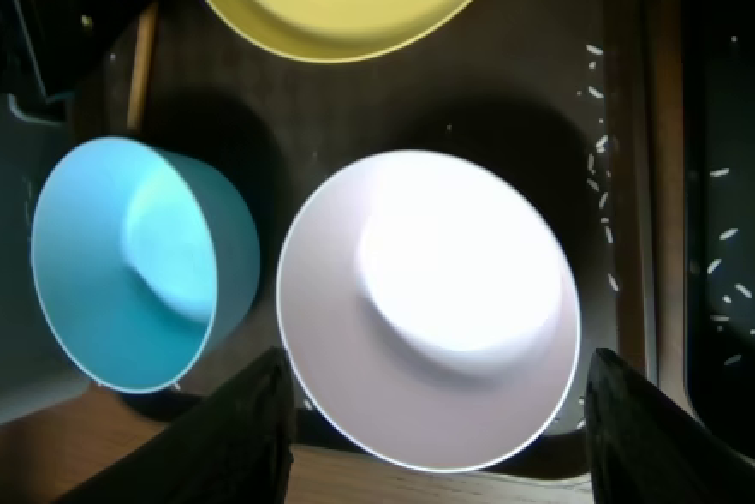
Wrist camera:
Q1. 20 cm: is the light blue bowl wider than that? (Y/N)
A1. N

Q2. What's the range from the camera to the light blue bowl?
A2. Roughly 30.5 cm

